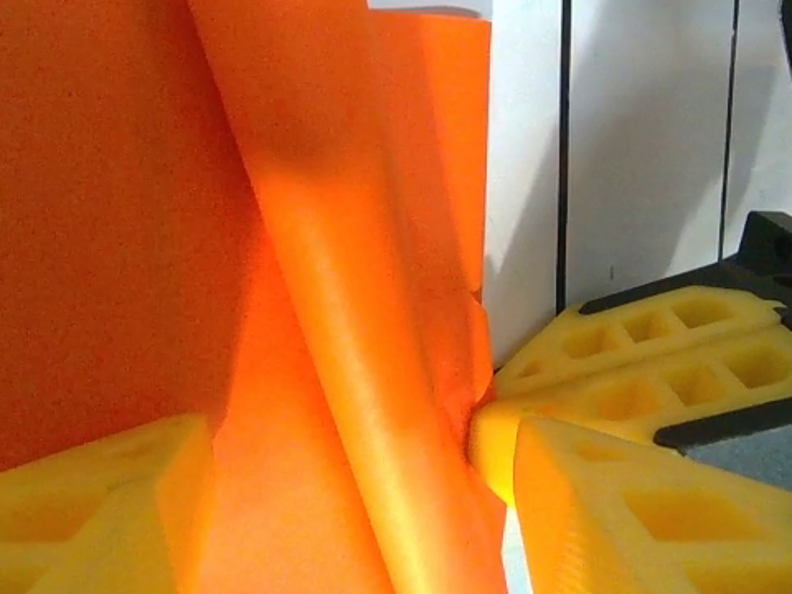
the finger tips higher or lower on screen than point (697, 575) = higher
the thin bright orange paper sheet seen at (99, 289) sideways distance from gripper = 34 mm left
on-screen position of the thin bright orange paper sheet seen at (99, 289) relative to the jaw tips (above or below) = above
